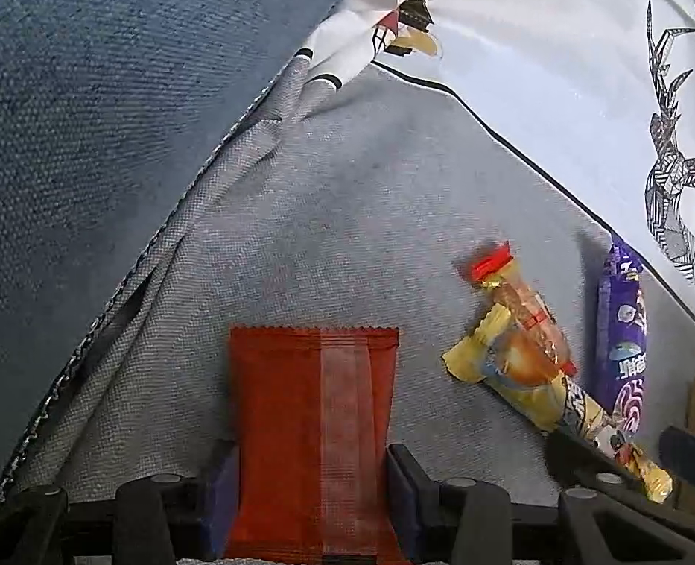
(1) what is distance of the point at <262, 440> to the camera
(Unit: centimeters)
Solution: 14.4
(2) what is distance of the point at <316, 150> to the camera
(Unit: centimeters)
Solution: 23.9
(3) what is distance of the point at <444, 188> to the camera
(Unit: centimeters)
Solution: 26.0
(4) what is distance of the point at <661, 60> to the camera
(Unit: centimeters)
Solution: 34.3
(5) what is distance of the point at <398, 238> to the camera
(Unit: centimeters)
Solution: 23.6
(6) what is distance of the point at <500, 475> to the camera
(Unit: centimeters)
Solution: 21.1
